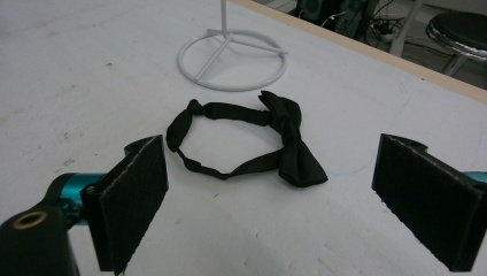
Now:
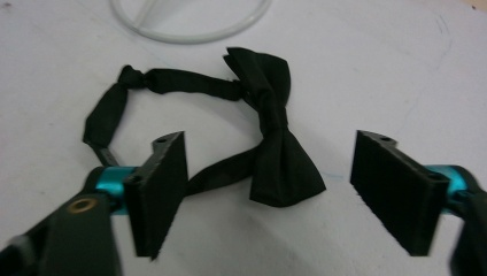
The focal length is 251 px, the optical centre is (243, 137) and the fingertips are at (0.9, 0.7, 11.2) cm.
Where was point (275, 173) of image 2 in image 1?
[294, 163]
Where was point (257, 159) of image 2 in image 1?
[282, 156]
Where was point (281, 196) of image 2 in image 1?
[298, 179]
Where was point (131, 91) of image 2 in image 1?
[194, 116]
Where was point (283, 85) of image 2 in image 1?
[296, 115]
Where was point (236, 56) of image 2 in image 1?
[267, 95]
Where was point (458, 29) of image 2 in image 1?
[414, 91]
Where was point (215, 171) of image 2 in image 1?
[253, 162]
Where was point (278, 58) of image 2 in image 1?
[292, 101]
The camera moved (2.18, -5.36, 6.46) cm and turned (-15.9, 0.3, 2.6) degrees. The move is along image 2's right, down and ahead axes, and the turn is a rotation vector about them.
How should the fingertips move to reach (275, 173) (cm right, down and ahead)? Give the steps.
Same point in image 1: (294, 163)
Lens distortion: small
Corrected for the turn = (294, 163) rotated by (15.9, -0.3, -2.6) degrees = (293, 90)
Disparity in y = 90 - 173 = -83 px
Pixels from centre = 90 - 137 = -47 px
Depth = (focal length * move down - pixels from centre * move ahead) / disparity = (251 * (-5.36) - (-47) * 6.46) / (-83) = (-1345.36 - (-303.62)) / (-83) = -1041.74 / (-83) = 12.6 cm
Right of the camera = (x - centre x) * depth / focal length = (275 - 243) * 12.6 / 251 = 1.6 cm
Down from the camera = (y - centre y) * depth / focal length = (173 - 137) * 12.6 / 251 = 1.8 cm
Offset = (right, down, depth) - fingertips = (1.6, 1.8, 12.6) - (0.9, 0.7, 11.2) = (0.7, 1.1, 1.4) cm
Between the fingers? maybe
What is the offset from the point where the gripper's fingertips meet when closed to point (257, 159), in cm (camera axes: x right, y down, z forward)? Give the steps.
Same point in image 1: (282, 156)
Lens distortion: small
Corrected for the turn = (282, 156) rotated by (15.9, -0.3, -2.6) degrees = (281, 84)
Disparity in y = 84 - 159 = -75 px
Pixels from centre = 84 - 137 = -53 px
Depth = (focal length * move down - pixels from centre * move ahead) / disparity = (251 * (-5.36) - (-53) * 6.46) / (-75) = (-1345.36 - (-342.38)) / (-75) = -1002.98 / (-75) = 13.4 cm
Right of the camera = (x - centre x) * depth / focal length = (257 - 243) * 13.4 / 251 = 0.7 cm
Down from the camera = (y - centre y) * depth / focal length = (159 - 137) * 13.4 / 251 = 1.2 cm
Offset = (right, down, depth) - fingertips = (0.7, 1.2, 13.4) - (0.9, 0.7, 11.2) = (-0.2, 0.5, 2.2) cm
Between the fingers? no
